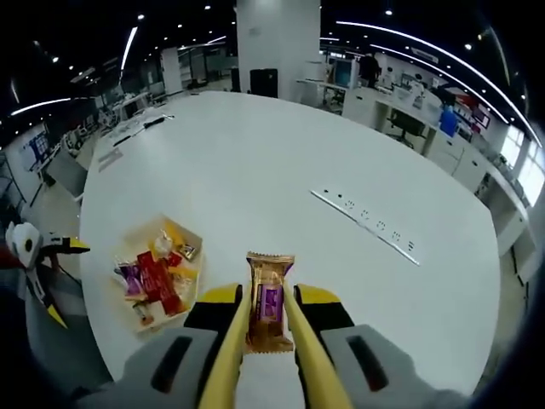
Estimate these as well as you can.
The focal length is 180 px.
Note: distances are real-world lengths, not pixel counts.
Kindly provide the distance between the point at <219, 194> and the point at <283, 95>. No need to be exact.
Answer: 263 cm
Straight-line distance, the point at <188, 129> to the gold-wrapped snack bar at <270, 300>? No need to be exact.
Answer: 80 cm
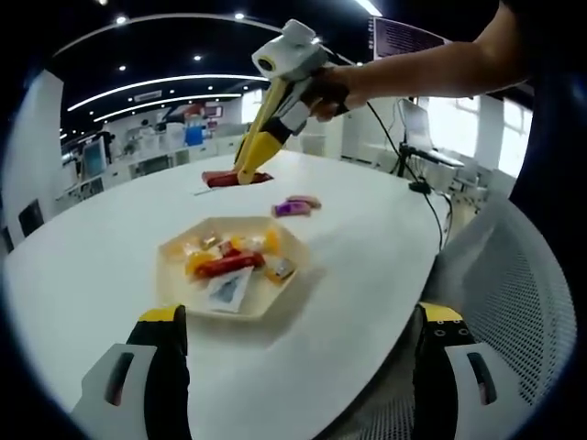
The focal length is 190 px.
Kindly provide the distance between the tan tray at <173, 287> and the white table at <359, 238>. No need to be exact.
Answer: 31 cm
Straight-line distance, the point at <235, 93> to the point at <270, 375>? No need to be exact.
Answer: 660 cm
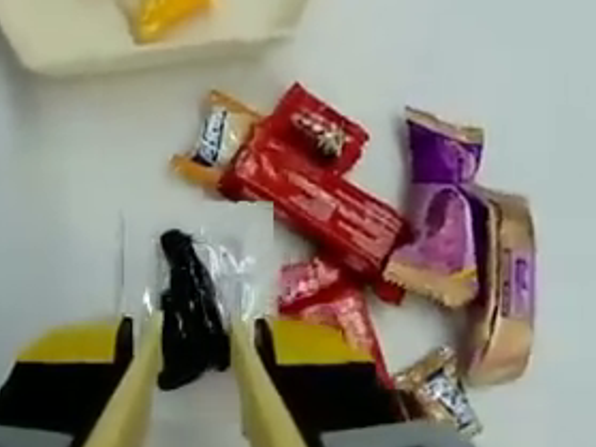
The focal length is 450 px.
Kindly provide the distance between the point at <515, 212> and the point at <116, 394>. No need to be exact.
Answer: 17 cm
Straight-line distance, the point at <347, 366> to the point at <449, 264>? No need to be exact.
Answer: 9 cm
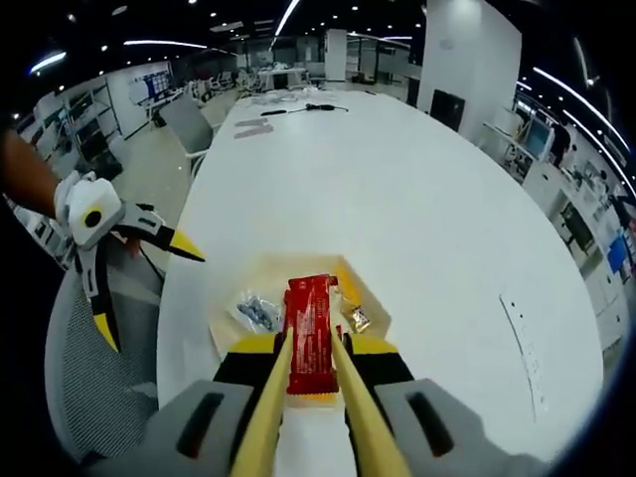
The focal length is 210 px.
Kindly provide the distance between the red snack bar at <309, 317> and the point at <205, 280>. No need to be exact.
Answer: 24 cm
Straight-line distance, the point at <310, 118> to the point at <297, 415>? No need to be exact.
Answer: 93 cm
